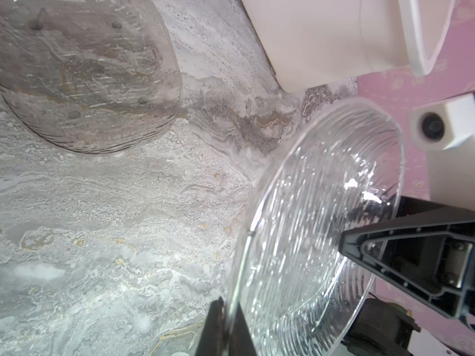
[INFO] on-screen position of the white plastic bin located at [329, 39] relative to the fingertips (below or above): above
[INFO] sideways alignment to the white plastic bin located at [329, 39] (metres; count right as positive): 0.12
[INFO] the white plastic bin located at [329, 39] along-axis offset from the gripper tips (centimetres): 24
